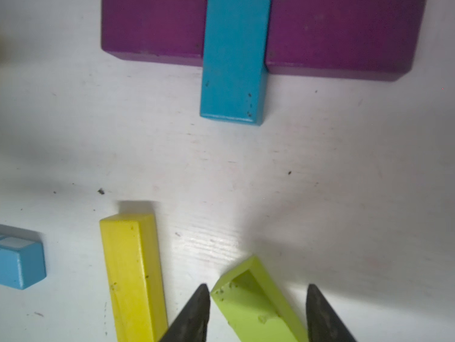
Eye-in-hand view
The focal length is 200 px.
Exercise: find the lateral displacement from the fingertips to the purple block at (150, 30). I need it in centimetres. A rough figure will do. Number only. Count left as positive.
5

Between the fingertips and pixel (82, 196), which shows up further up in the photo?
Pixel (82, 196).

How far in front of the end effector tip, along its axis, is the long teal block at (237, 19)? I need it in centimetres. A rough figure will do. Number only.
5

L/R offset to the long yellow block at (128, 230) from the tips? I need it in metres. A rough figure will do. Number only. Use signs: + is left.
0.07

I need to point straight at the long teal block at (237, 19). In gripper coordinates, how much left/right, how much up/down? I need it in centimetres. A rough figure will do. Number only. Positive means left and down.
[1, -11]

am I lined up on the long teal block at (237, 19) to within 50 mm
Nope.

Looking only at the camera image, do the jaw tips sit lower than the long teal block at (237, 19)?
Yep.

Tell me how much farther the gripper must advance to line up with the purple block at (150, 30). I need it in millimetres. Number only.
60

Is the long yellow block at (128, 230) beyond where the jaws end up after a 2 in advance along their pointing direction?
Nope.

